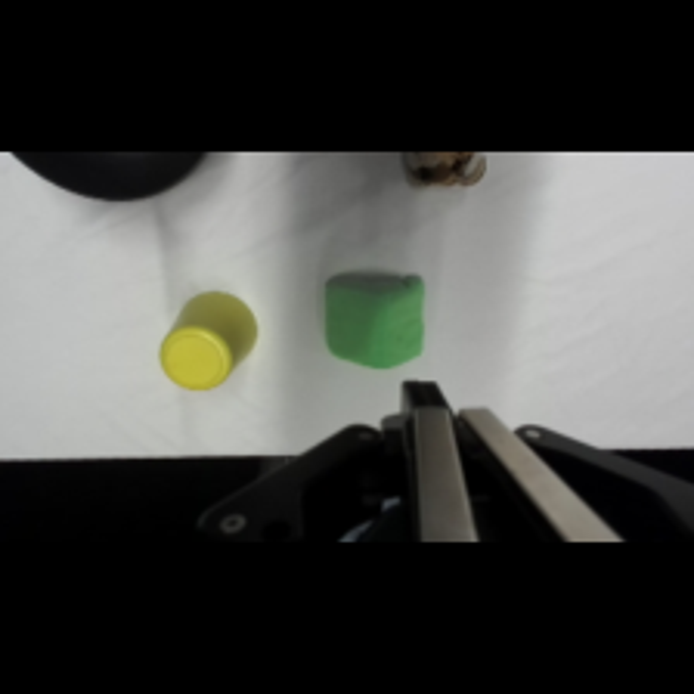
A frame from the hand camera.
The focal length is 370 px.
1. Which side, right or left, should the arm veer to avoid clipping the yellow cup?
Right
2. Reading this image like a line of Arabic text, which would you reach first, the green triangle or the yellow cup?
The green triangle
